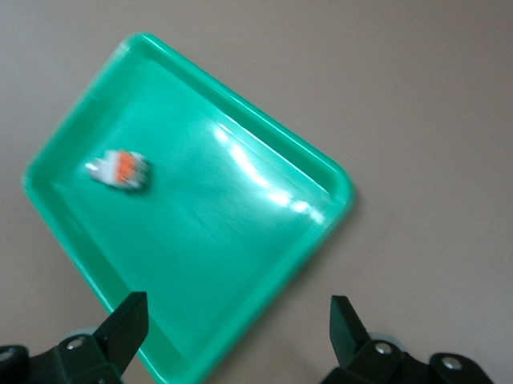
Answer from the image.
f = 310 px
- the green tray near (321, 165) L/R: Right.
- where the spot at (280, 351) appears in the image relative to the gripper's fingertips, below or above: Below.
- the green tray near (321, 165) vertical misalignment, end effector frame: 7.9 cm up.
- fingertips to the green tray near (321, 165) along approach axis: 11.7 cm.
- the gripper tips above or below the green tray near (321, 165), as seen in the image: Below.
